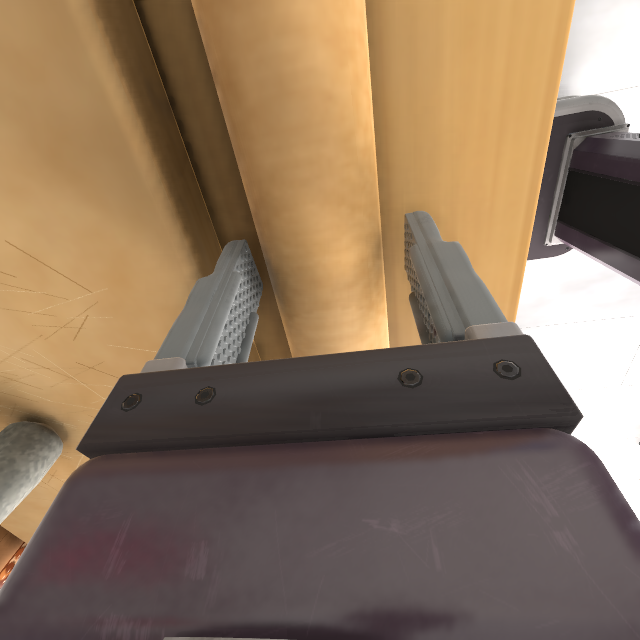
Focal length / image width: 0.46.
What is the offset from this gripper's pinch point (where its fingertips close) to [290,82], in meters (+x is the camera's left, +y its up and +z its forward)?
(0.012, 0.039, -0.057)

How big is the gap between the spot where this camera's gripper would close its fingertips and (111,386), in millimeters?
153

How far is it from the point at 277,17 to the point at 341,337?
11.0 cm

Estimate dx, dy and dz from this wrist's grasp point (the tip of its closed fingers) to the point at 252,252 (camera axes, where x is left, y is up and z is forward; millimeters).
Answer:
(42, 7, 30)

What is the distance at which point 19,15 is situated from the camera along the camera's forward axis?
0.099m

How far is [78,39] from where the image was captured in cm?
10.1

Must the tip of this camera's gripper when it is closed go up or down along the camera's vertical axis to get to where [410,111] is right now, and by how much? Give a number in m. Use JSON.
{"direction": "up", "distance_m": 0.061}

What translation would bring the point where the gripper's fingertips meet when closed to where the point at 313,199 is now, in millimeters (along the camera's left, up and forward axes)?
(6, 11, -39)

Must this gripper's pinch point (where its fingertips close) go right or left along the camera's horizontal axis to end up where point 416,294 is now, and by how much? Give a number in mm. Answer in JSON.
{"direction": "right", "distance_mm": 35}

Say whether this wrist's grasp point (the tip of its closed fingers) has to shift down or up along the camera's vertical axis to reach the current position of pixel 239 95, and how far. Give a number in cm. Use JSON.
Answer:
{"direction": "up", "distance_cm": 3.9}

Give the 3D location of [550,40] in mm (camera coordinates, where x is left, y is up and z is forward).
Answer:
(-92, 112, 125)

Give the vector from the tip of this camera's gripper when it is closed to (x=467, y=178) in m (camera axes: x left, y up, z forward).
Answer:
(-0.069, 0.037, 0.003)

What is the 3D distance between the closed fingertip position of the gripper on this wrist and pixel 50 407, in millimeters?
205

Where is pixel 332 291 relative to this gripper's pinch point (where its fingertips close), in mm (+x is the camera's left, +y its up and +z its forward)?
(-2, -20, -20)

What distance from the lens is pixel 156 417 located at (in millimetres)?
66

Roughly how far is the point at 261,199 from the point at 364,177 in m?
0.039

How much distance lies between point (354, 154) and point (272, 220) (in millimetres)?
38

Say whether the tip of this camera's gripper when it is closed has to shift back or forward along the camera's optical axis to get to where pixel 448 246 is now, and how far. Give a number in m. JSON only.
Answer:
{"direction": "back", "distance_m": 0.041}

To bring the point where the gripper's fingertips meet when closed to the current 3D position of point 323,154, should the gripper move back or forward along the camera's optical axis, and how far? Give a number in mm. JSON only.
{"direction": "back", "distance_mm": 46}

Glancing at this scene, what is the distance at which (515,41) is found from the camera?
0.413 feet
